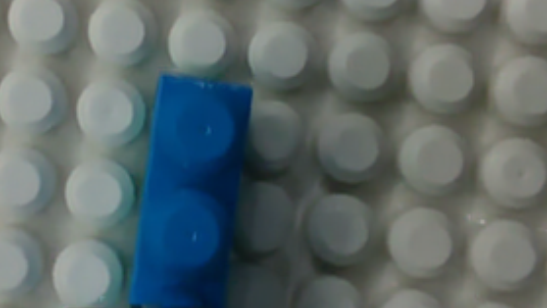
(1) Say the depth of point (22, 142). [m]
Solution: 0.339
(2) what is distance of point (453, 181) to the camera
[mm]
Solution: 358
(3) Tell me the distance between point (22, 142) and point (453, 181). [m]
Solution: 0.168
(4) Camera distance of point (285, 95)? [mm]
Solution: 354
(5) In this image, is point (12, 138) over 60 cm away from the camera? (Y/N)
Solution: N
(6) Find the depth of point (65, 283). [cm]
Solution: 33.8
